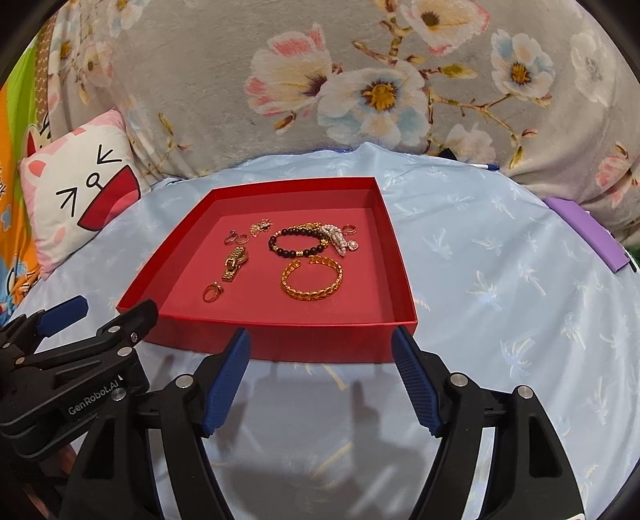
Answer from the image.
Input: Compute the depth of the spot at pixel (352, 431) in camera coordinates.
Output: 133mm
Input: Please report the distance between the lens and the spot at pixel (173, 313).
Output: 218mm
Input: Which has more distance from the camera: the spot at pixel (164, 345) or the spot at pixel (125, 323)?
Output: The spot at pixel (164, 345)
